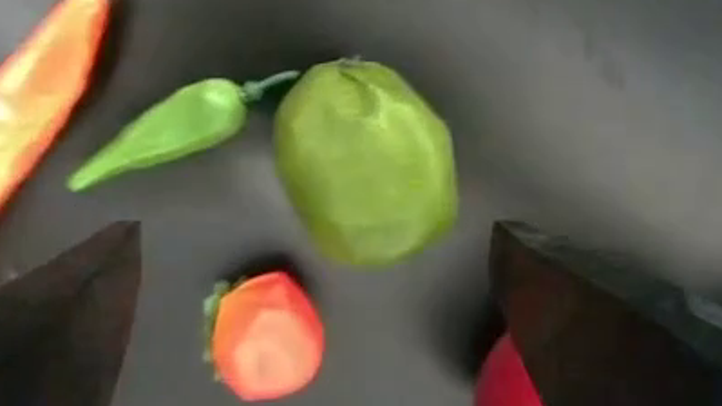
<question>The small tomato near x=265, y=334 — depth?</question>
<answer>Its depth is about 16.1 centimetres.</answer>
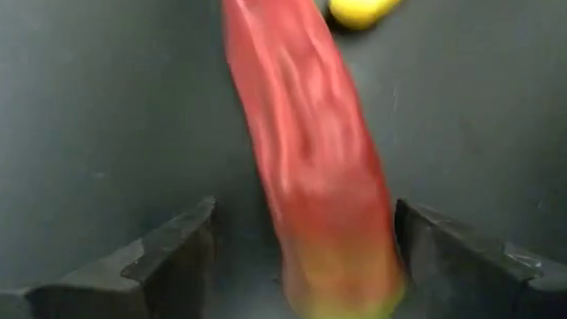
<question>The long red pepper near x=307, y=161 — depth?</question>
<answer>Its depth is about 9.5 centimetres.</answer>
